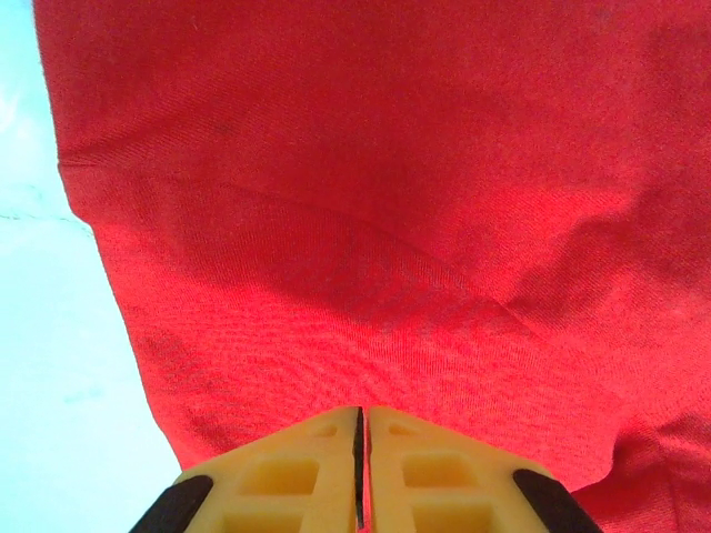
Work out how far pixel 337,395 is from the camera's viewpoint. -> Its depth is about 113 millimetres.
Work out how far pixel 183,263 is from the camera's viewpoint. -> Its depth is about 96 millimetres.
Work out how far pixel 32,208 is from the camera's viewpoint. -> Its depth is about 96 millimetres.
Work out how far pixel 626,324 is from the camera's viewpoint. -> Its depth is about 104 millimetres.
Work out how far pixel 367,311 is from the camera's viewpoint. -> Its depth is about 102 millimetres.
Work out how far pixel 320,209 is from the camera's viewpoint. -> Its depth is about 93 millimetres.
